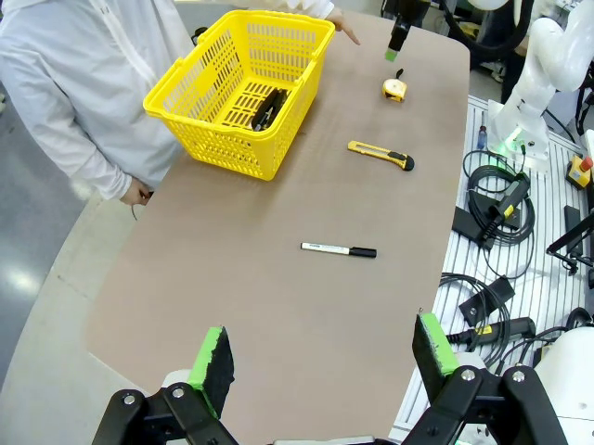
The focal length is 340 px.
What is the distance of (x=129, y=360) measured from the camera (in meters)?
0.528

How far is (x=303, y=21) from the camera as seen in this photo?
61.5cm

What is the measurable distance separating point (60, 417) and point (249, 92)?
1.759 metres

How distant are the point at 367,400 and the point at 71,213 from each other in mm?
1922

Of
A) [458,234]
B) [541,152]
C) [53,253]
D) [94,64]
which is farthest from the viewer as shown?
[53,253]

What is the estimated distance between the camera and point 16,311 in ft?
4.781

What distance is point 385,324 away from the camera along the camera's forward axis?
0.541m

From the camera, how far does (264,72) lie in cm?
76.5

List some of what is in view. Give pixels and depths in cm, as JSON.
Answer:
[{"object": "black pen", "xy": [268, 107], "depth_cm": 70.9}]

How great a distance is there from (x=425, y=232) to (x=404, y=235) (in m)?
0.045

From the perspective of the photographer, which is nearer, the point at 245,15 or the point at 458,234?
the point at 245,15

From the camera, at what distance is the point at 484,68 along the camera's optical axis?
2037 mm

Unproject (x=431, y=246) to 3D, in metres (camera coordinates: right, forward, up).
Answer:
(0.256, 0.595, -0.038)

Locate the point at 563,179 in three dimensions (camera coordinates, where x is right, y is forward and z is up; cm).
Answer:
(85.0, 81.2, 14.7)

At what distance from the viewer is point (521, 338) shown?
0.614 meters

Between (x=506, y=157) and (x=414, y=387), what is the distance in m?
0.688

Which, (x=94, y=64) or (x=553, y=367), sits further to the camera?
(x=94, y=64)

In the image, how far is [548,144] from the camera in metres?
0.792
